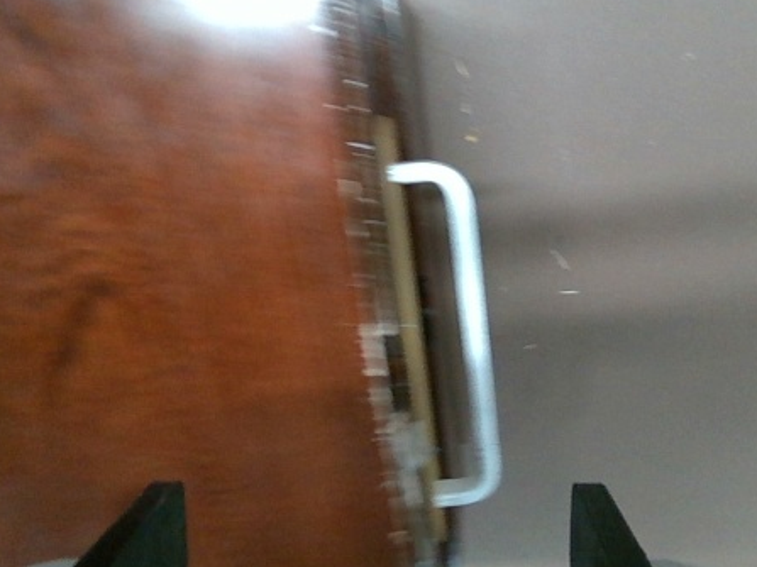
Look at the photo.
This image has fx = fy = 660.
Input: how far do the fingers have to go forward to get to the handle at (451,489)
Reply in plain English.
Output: Looks like 14.9 cm.
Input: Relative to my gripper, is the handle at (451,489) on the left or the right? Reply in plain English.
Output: Going by the photo, right.
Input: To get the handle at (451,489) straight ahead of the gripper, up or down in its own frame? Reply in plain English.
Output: Move the gripper down.
